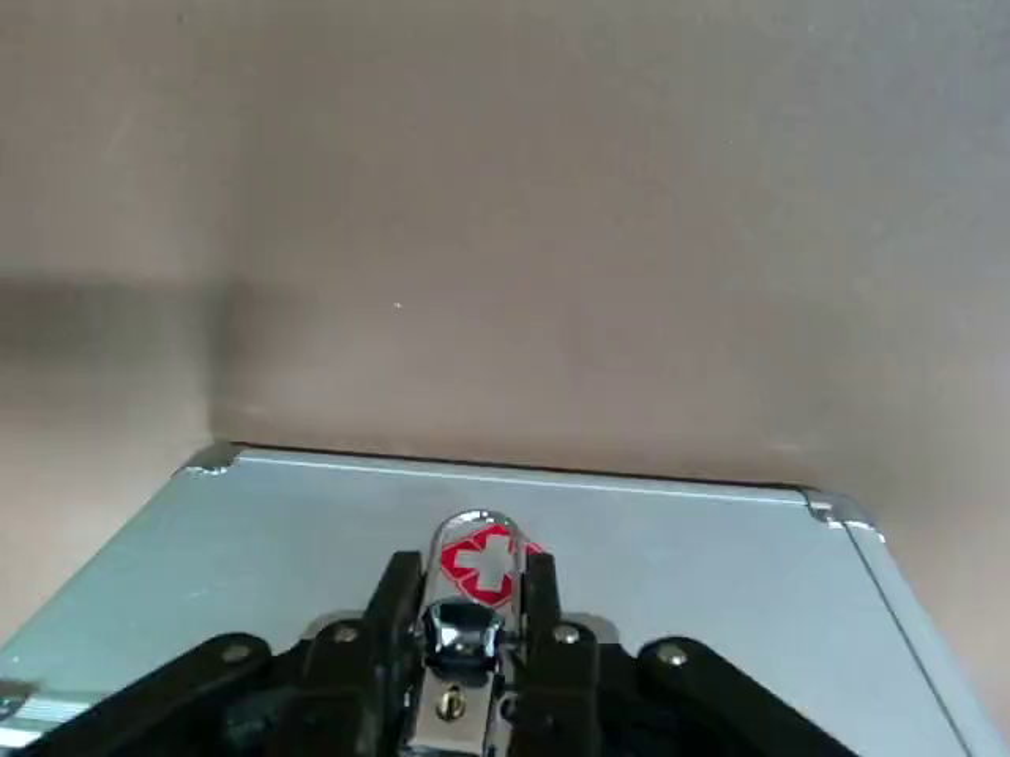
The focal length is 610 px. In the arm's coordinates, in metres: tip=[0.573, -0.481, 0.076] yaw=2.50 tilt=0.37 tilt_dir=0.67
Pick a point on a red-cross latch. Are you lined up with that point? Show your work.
Red-cross latch: pixel (478, 566)
Spot straight below the gripper: (477, 577)
Error right in the image ≈ -0.001 m
Error up in the image ≈ -0.001 m
Image right, in the arm's axes = (cos(yaw), sin(yaw)) = (cos(2.50), sin(2.50)) = (-0.801, 0.598)
Image up, in the arm's axes = (-sin(yaw), cos(yaw)) = (-0.598, -0.801)
Move = error right × image right + error up × image up = -0.001 × (-0.801, 0.598) + (-0.001) × (-0.598, -0.801) = (0.001, 0.000) m
Target = tip + move = (0.573, -0.481) + (0.001, 0.000) = (0.574, -0.481) m
Length of the move = √(0.001² + 0.000²) = 0.001 m
Lined up (within 0.02 m)? 0.001 < 0.02, so yes
